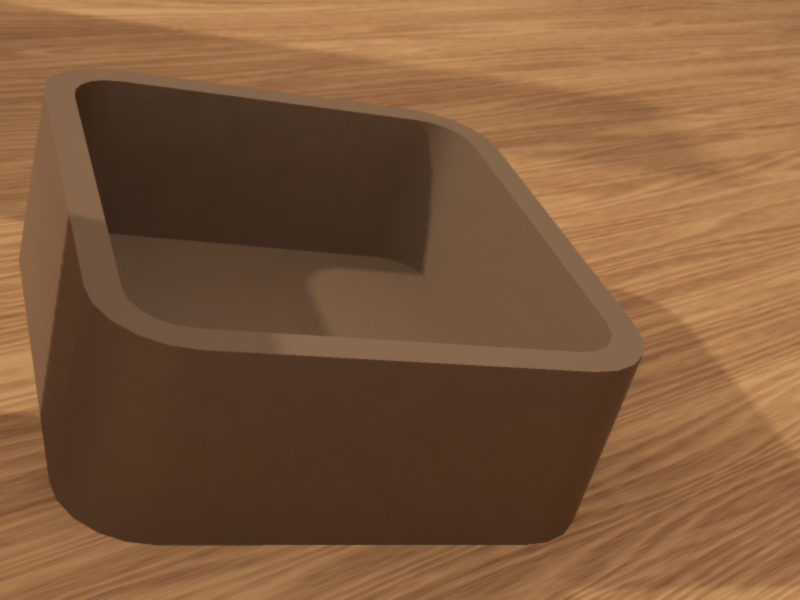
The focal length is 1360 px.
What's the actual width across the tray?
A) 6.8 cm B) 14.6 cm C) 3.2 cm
B
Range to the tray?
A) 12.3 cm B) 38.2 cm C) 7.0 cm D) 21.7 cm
B
